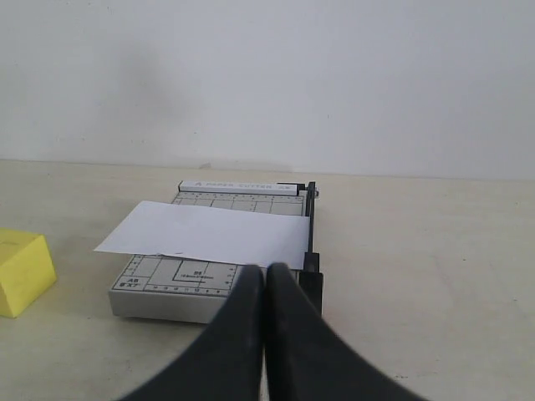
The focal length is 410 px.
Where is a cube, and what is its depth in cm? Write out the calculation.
Pixel: (27, 267)
Endpoints: (28, 232), (28, 305)
Size in the image = 305 - 232 = 73 px
Actual size ≈ 7.4 cm
Distance = focal length · actual size / size in the image = 410 · 7.4 / 73 = 41.6 cm
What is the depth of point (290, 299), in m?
0.09
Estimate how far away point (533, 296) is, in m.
0.42
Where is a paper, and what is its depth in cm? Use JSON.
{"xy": [201, 233], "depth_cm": 47.6}
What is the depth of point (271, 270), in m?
0.11
